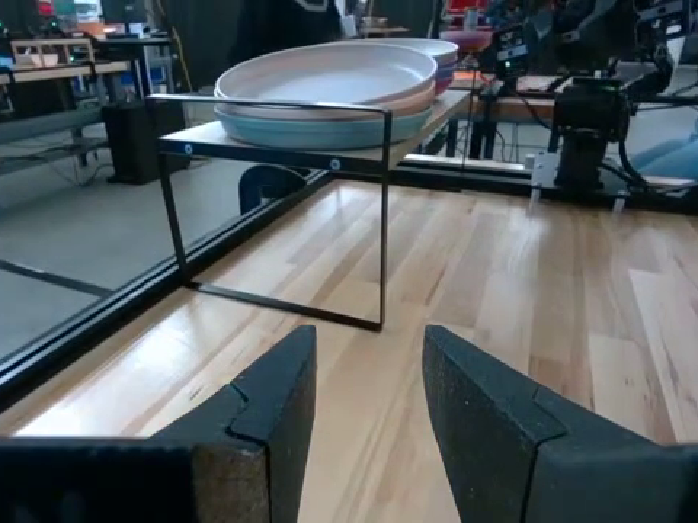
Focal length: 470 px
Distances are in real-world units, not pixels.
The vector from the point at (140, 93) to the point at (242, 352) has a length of 3.972 m.
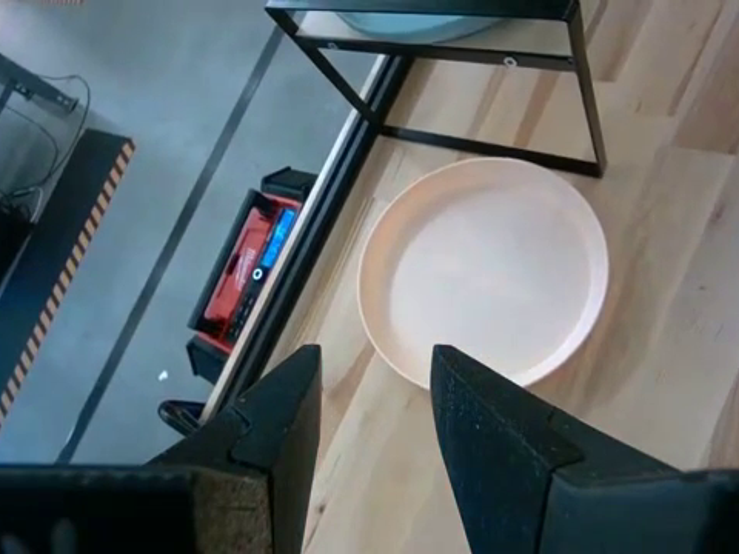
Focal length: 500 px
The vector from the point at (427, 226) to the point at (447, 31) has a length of 0.175 m.
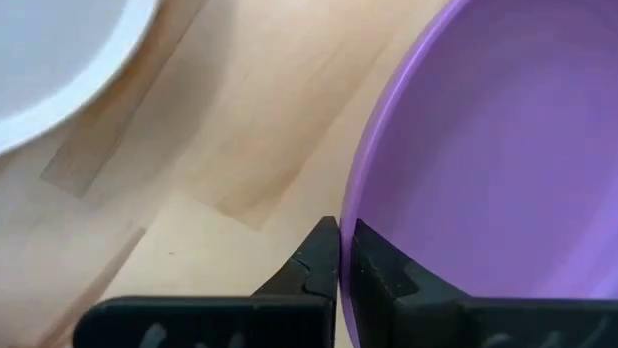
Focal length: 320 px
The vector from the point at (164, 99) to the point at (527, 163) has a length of 0.156 m.
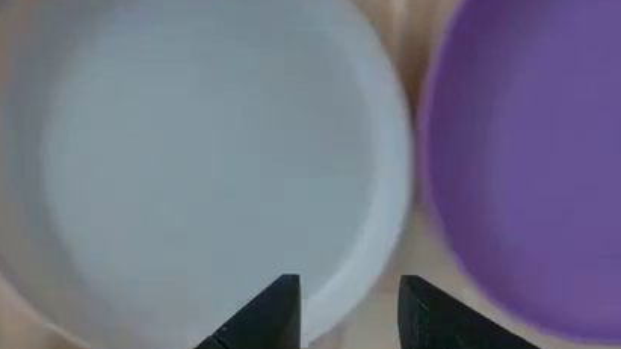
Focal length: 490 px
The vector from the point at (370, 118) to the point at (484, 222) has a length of 0.072 m.
